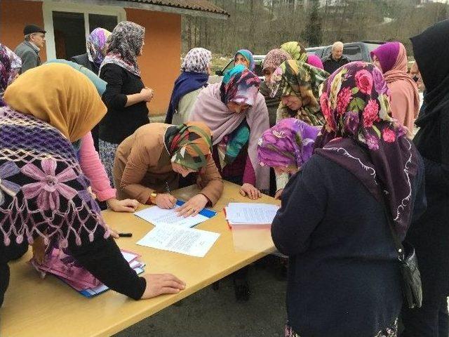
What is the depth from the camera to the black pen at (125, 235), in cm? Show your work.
Edges: (118, 235), (132, 235)
True span across the line of sight ≈ 6.4 cm
Span in the image = 132 − 118 = 14 px
Focal length ≈ 360 px
Distance from the camera = focal length × true span / span in the image = 360 × 6.4 / 14 = 164.6 cm
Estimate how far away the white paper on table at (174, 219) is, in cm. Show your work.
Edges: (134, 212), (203, 222)
True span across the line of sight ≈ 34.8 cm
Span in the image = √((203 − 134)² + (222 − 212)²) = 70 px
Distance from the camera = focal length × true span / span in the image = 360 × 34.8 / 70 = 179.0 cm
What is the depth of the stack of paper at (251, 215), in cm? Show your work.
Edges: (224, 208), (278, 208)
True span across the line of sight ≈ 28.5 cm
Span in the image = 278 − 224 = 54 px
Distance from the camera = focal length × true span / span in the image = 360 × 28.5 / 54 = 190.0 cm
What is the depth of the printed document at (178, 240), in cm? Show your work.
Edges: (136, 243), (219, 234)
True span across the line of sight ≈ 36.8 cm
Span in the image = √((219 − 136)² + (243 − 234)²) = 83 px
Distance from the camera = focal length × true span / span in the image = 360 × 36.8 / 83 = 159.6 cm
